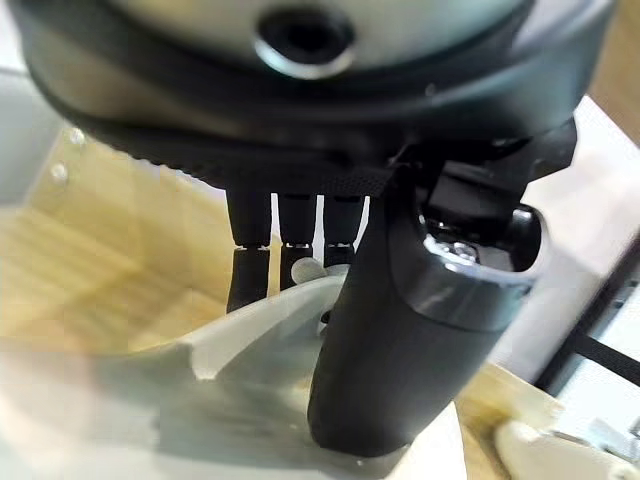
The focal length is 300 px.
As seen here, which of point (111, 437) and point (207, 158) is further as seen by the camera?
point (111, 437)

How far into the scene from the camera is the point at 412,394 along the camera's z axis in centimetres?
7.8

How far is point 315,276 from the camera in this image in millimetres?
126

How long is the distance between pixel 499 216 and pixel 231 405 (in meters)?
0.12

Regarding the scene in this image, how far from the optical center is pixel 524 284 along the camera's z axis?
0.199 ft

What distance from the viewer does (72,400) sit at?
4.92 inches

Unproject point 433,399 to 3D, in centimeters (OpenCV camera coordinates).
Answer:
(2.6, 3.9, 8.0)

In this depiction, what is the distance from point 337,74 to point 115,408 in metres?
0.15

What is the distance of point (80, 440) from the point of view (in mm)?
114

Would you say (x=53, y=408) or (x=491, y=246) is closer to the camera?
(x=491, y=246)

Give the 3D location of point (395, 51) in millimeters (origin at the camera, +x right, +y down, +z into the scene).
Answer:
(9, -30, 46)

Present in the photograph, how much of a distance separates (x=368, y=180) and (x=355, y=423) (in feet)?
0.22

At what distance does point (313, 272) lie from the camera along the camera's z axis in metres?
0.13

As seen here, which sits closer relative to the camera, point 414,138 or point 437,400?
point 414,138

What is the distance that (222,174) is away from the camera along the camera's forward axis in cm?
6.5

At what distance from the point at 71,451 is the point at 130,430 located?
0.75 inches

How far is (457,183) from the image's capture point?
62 millimetres
